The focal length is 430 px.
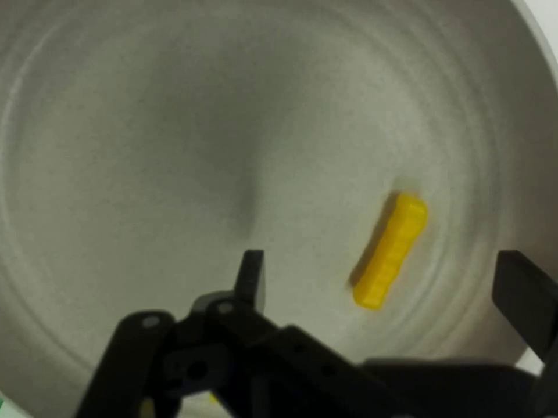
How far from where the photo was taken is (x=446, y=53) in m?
0.151

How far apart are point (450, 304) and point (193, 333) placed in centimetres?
12.4

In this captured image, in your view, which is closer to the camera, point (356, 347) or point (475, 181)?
point (475, 181)

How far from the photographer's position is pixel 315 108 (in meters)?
0.163

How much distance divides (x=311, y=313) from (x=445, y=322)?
0.199ft

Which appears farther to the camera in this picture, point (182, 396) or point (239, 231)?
point (239, 231)

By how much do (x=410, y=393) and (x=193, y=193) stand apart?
4.81 inches

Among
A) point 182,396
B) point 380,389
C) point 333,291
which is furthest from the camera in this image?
point 333,291

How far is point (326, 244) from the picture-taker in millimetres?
185

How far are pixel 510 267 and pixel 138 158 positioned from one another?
0.478 feet

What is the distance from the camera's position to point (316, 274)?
19.0 centimetres

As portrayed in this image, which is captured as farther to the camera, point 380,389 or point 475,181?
point 475,181

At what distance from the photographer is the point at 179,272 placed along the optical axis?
19.4 centimetres

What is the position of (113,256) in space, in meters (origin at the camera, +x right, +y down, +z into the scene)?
(-0.074, 0.021, 0.193)

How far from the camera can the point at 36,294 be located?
0.650 feet

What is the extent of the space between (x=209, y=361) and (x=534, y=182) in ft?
0.425

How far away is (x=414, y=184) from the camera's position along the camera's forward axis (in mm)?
172

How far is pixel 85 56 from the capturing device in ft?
0.524

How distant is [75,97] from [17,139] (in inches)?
1.19

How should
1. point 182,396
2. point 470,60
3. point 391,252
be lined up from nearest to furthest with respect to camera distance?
point 182,396 → point 470,60 → point 391,252

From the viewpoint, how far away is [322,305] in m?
0.196

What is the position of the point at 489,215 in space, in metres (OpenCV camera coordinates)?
(0.085, 0.002, 0.169)

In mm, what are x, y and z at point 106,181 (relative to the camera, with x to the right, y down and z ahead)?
(-71, -11, 179)
